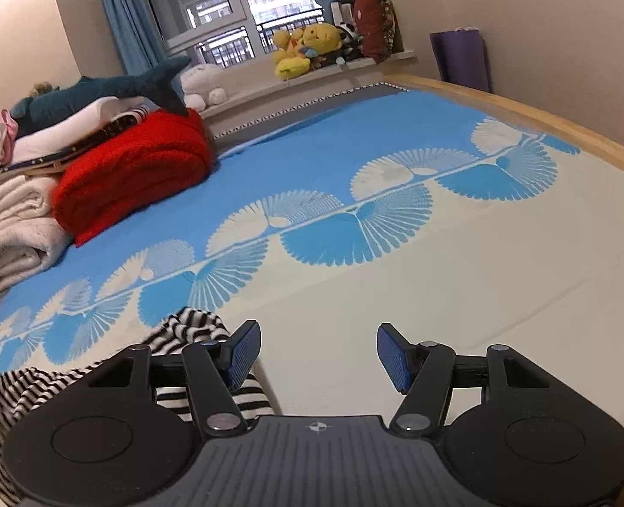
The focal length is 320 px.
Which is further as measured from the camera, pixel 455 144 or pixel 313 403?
pixel 455 144

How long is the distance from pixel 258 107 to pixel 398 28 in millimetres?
743

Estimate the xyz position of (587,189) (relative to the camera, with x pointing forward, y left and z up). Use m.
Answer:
(0.390, -0.470, 0.109)

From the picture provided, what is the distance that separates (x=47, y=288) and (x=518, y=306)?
1.12 meters

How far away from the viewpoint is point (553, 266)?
0.32 meters

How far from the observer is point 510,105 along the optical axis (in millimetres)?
647

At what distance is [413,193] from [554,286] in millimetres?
298

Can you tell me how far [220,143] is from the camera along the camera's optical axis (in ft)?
3.87

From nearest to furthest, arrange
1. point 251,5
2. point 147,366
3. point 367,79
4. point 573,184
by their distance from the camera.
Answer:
point 147,366
point 573,184
point 367,79
point 251,5

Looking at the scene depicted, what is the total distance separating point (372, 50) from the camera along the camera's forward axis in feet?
4.00

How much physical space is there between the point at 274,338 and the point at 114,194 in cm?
79.3

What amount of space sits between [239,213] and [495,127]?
639 millimetres

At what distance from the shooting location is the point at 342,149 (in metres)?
0.77

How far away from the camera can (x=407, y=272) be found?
0.40 metres

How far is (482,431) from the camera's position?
0.160ft

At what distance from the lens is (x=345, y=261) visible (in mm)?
449

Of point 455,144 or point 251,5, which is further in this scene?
point 251,5

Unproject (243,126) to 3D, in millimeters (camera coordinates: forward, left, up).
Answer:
(1282, 294, 542)

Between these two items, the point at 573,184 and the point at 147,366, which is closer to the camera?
the point at 147,366

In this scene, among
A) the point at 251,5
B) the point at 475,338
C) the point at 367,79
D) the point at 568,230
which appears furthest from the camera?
the point at 251,5

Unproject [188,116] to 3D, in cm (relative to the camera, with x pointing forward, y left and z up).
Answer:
(100.2, 43.7, 48.0)

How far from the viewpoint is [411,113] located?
854mm

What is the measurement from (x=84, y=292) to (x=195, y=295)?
386mm
